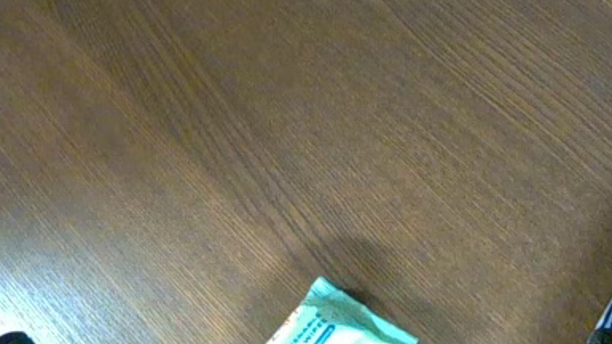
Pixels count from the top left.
The spot at column 313, row 196 appears at a camera distance of 14.0 in.
Comparing how far the spot at column 351, row 328 and the spot at column 219, row 125 are from the camera, the nearer is the spot at column 351, row 328.
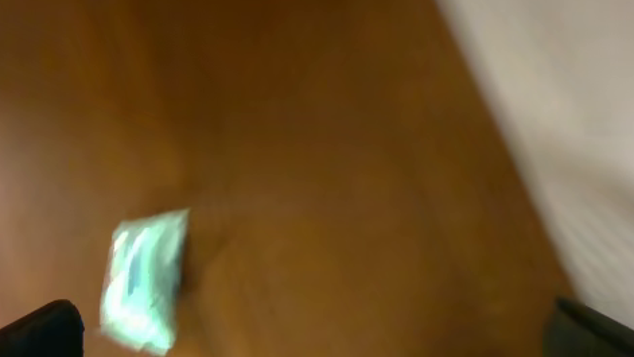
The spot at column 18, row 245 appears at a camera distance of 17.0 in.
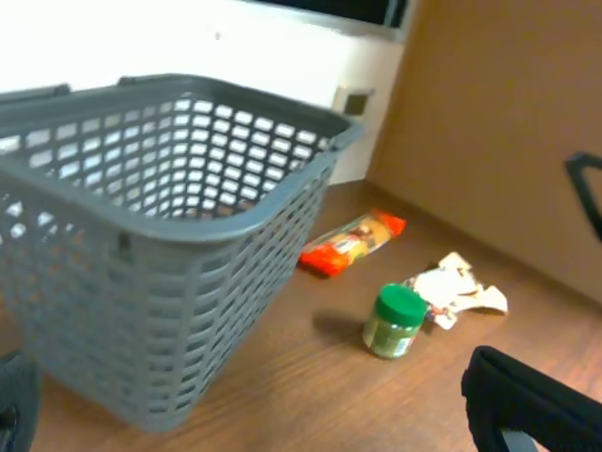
The spot at column 187, row 236 appears at a camera distance of 8.9 in.
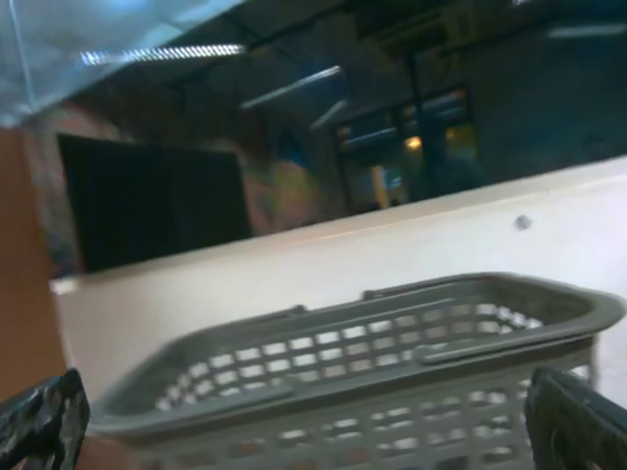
The spot at column 88, row 323 appears at a camera distance of 38.9 in.
